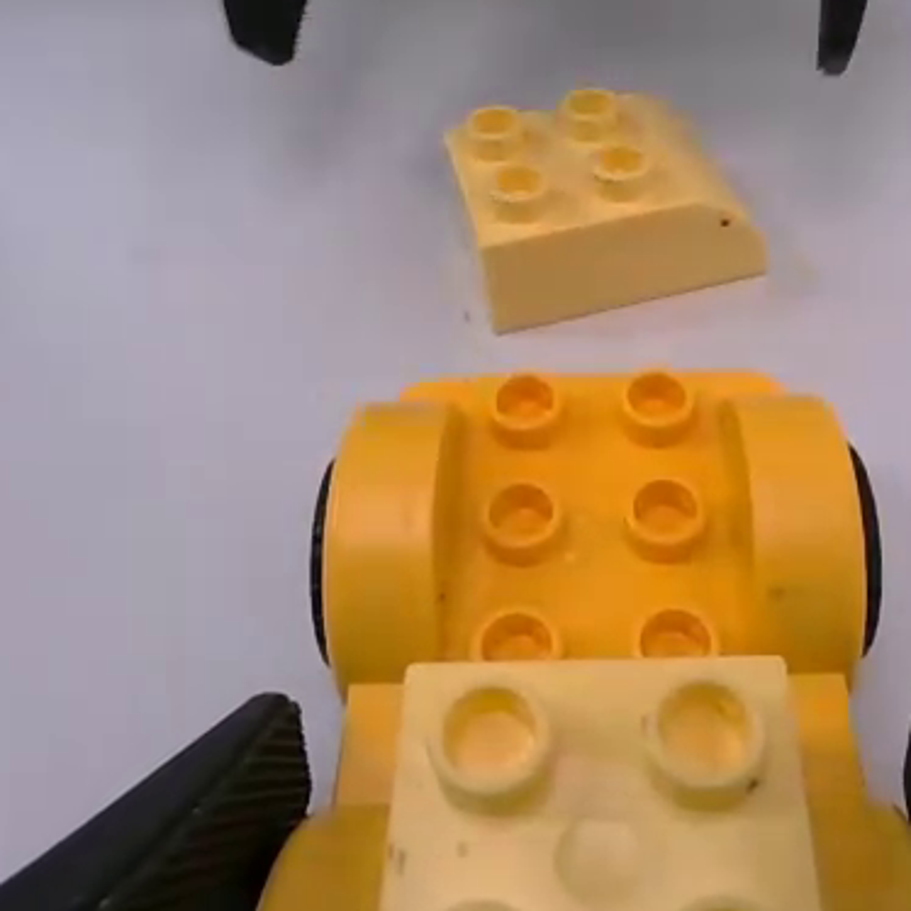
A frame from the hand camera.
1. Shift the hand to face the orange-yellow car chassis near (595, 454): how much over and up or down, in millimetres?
Left: 1 millimeter, up: 18 millimeters
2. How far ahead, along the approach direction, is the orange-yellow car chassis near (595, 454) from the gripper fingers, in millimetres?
27 millimeters
